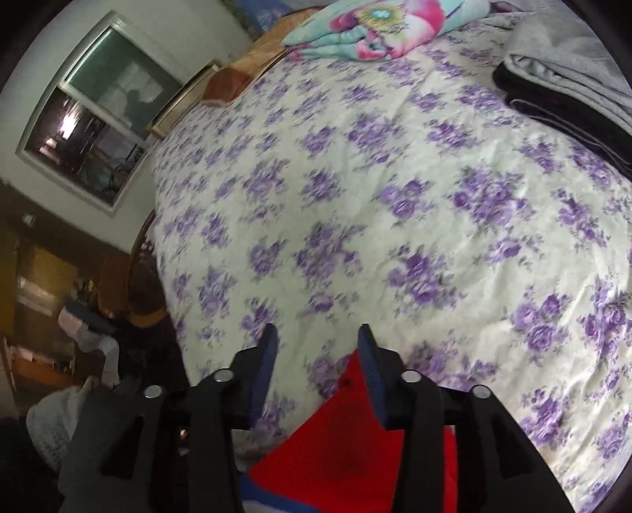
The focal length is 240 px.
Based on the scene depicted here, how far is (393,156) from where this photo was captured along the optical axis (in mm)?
230

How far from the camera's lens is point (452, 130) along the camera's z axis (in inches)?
8.07

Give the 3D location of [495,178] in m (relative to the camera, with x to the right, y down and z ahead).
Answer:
(0.161, -0.082, 0.166)

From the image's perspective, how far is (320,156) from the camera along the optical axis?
282mm

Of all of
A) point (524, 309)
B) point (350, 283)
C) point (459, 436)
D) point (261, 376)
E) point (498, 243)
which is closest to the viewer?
point (459, 436)

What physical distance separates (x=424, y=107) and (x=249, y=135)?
306mm

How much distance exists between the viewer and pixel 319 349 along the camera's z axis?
0.645ft

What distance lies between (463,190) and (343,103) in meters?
0.222

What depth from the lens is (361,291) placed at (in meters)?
0.198

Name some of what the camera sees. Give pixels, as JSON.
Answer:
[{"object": "pants", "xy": [355, 446]}, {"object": "flowered pillow", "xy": [375, 28]}]

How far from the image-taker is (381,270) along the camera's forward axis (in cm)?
19.7

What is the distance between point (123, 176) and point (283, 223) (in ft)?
6.828

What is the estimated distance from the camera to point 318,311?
210 mm

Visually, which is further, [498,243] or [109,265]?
[109,265]

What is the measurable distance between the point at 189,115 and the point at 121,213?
1111mm

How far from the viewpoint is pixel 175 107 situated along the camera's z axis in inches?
44.42

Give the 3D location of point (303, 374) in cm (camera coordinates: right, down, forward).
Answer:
(-1.2, 9.0, 19.5)
